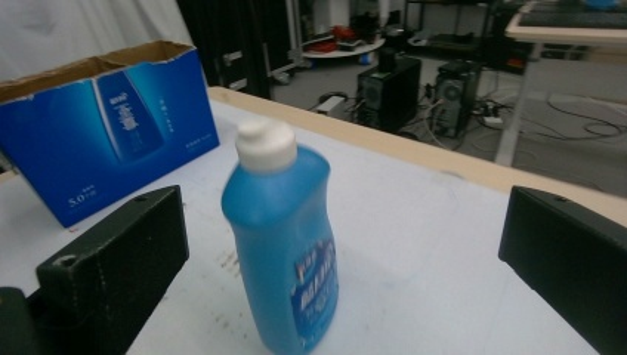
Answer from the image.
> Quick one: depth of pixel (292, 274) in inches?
About 8.0 inches.
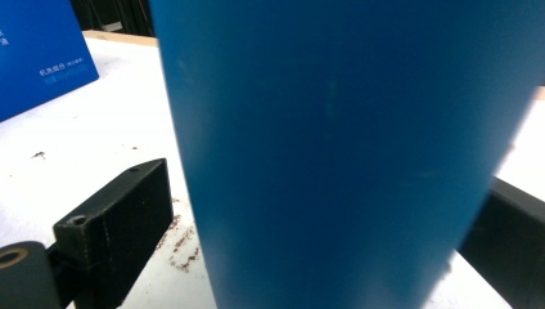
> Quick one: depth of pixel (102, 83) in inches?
About 13.1 inches.
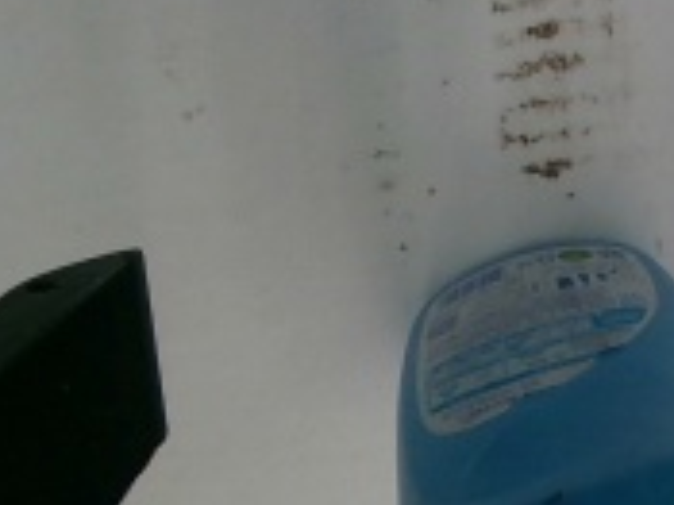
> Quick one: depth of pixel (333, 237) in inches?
About 11.5 inches.
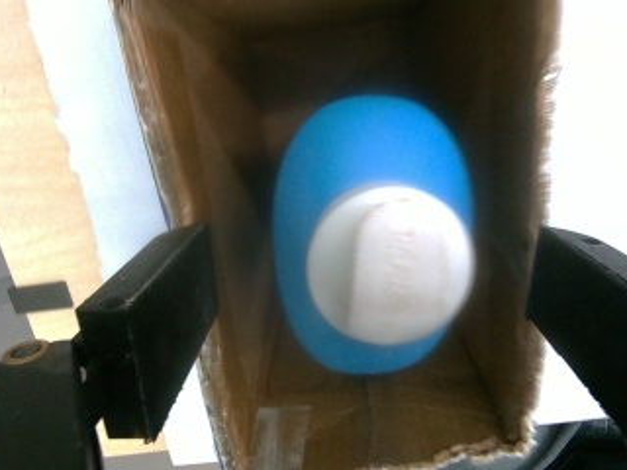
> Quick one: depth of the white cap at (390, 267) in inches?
About 3.2 inches.
